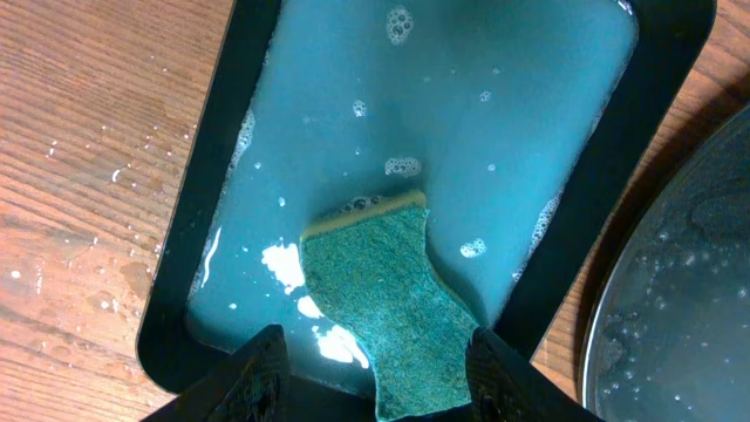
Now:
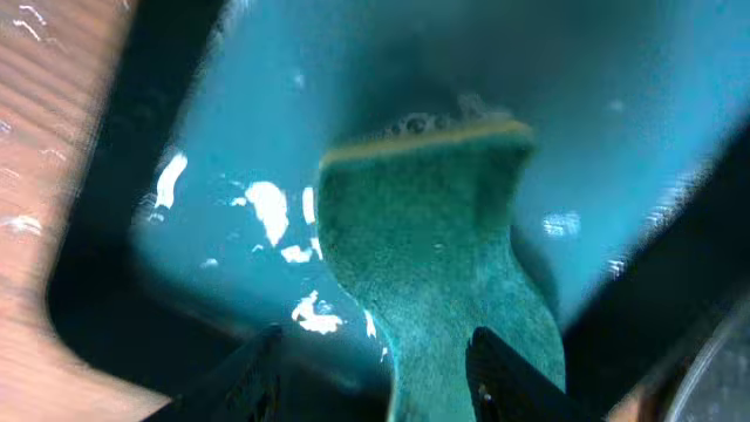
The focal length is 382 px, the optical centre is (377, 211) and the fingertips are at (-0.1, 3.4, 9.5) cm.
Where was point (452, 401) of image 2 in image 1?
[415, 389]
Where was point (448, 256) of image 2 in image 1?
[388, 286]
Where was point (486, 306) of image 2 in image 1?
[423, 316]
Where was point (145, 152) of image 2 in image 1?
[193, 247]
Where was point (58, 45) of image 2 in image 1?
[134, 188]
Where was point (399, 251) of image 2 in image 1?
[357, 287]
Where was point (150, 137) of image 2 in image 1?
[196, 237]
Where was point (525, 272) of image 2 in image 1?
[449, 289]
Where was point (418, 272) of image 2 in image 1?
[372, 299]
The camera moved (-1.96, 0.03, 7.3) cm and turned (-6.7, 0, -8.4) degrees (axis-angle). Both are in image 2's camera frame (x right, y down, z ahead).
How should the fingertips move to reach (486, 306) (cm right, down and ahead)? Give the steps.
Match in image 1: (423, 316)
Lens distortion: small
Without the rotation = (423, 316) rotated by (6.7, 0, 8.4) degrees = (410, 275)
Disparity in x = 410 − 486 = -76 px
Pixels from centre = 410 − 377 = 33 px
Depth = (focal length × move right − pixels from centre × move ahead) ÷ disparity = (382 × (-1.96) − 33 × 7.3) ÷ (-76) = (-748.72 − 240.9) ÷ (-76) = -989.62 ÷ (-76) = 13.0 cm
Right of the camera = (x − centre x) × depth ÷ focal length = (486 − 377) × 13.0 ÷ 382 = 3.7 cm
Down from the camera = (y − centre y) × depth ÷ focal length = (306 − 211) × 13.0 ÷ 382 = 3.2 cm
Offset = (right, down, depth) − fingertips = (3.7, 3.2, 13.0) − (-0.1, 3.4, 9.5) = (3.8, -0.2, 3.5) cm
Between the fingers? no
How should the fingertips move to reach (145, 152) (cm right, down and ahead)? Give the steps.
Match in image 1: (193, 247)
Lens distortion: small
Without the rotation = (193, 247) rotated by (6.7, 0, 8.4) degrees = (193, 175)
Disparity in x = 193 − 145 = 48 px
Pixels from centre = 193 − 377 = -184 px
Depth = (focal length × move right − pixels from centre × move ahead) ÷ disparity = (382 × (-1.96) − (-184) × 7.3) ÷ 48 = (-748.72 − (-1343.2)) ÷ 48 = 594.48 ÷ 48 = 12.4 cm
Right of the camera = (x − centre x) × depth ÷ focal length = (145 − 377) × 12.4 ÷ 382 = -7.5 cm
Down from the camera = (y − centre y) × depth ÷ focal length = (152 − 211) × 12.4 ÷ 382 = -1.9 cm
Offset = (right, down, depth) − fingertips = (-7.5, -1.9, 12.4) − (-0.1, 3.4, 9.5) = (-7.4, -5.3, 2.9) cm
Between the fingers? no
